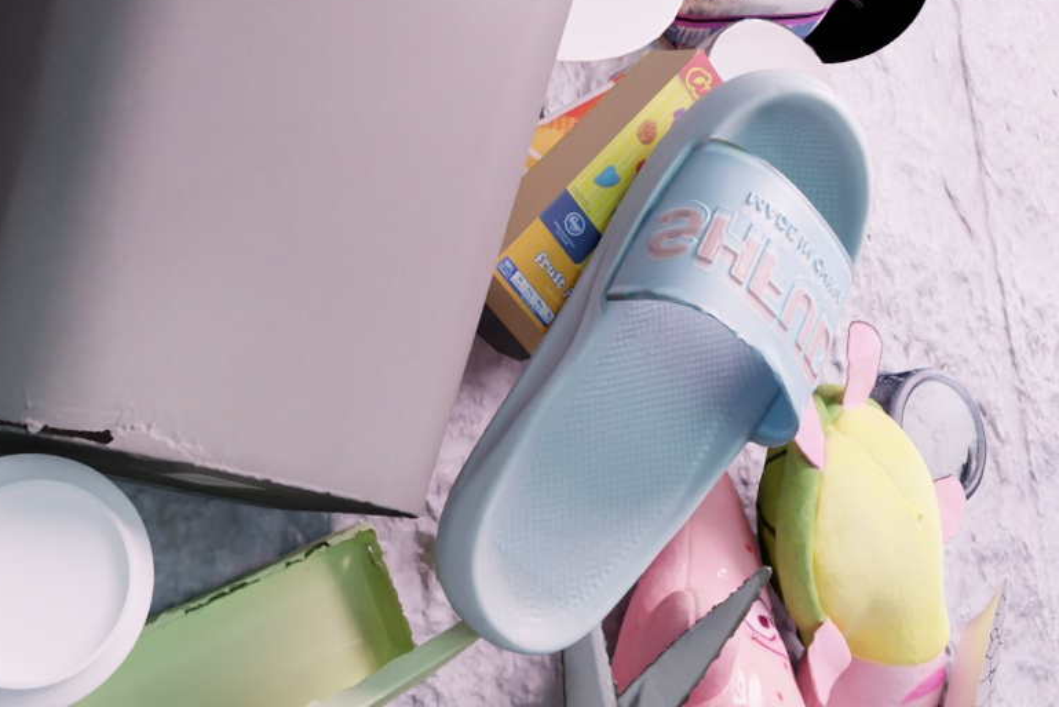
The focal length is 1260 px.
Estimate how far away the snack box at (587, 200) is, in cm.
52.3
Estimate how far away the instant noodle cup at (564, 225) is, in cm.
60.1
